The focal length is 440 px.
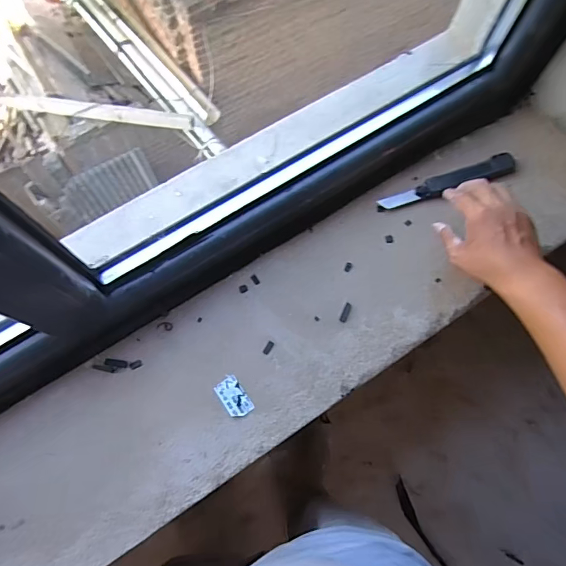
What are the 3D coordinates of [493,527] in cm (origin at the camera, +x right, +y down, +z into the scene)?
(62.1, 72.3, 130.8)

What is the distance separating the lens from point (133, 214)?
62.6 centimetres

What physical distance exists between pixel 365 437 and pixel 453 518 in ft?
1.175

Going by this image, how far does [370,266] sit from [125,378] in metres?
0.352

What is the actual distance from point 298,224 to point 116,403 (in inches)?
12.85

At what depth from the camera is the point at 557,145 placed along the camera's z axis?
0.649 metres

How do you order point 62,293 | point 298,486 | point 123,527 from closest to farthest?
point 62,293 → point 123,527 → point 298,486

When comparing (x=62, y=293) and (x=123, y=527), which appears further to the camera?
(x=123, y=527)

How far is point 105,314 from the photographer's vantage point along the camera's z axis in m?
0.531

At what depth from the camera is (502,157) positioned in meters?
0.635

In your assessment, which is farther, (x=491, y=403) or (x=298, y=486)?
(x=491, y=403)

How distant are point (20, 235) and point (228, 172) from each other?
13.39 inches

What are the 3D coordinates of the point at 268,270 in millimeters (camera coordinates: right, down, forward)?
(-20, -17, 601)

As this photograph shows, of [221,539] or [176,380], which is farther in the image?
[221,539]

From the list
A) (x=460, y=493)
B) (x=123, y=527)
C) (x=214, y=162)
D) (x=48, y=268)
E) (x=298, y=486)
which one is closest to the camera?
(x=48, y=268)

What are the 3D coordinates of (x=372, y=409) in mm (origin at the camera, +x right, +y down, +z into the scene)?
(274, 386, 1347)

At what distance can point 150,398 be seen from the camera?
551mm

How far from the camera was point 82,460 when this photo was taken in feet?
1.737

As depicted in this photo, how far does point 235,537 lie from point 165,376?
0.958 metres

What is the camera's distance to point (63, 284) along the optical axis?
42.6 cm

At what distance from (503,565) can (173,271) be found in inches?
52.78

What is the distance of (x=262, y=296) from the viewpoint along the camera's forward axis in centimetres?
59.0

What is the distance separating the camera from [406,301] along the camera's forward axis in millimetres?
592
